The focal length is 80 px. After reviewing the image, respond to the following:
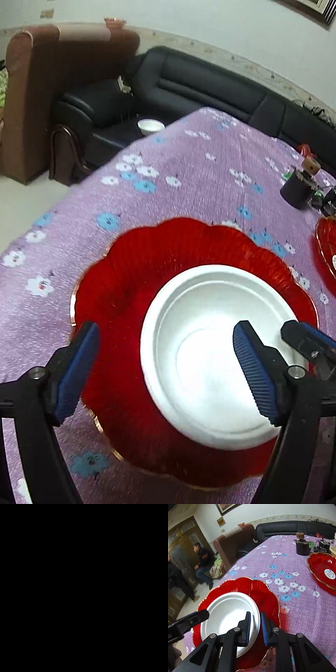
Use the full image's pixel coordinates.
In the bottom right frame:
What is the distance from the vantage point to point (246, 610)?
15.0 centimetres

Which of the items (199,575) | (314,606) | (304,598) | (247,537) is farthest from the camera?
(199,575)

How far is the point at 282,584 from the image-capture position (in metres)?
0.195

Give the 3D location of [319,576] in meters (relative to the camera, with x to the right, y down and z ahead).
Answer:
(0.186, -0.035, 0.159)

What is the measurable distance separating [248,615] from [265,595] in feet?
0.169

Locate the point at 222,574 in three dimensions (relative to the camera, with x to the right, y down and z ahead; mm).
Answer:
(-664, -313, 1672)

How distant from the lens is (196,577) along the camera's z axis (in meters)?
2.370

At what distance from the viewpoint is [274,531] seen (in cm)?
111.0

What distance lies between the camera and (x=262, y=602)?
0.446 ft

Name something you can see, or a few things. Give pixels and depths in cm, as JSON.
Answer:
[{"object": "red plate", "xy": [264, 594], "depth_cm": 14.2}, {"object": "dark jar", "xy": [302, 546], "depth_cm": 22.8}]

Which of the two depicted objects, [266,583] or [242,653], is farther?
[266,583]

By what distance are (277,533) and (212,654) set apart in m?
1.540

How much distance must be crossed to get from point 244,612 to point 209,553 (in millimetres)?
2064

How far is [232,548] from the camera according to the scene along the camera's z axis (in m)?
1.199

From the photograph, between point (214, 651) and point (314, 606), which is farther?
point (314, 606)

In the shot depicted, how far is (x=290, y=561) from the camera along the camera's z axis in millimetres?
247

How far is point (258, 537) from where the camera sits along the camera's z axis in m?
1.306

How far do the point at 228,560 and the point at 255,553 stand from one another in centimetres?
100.0
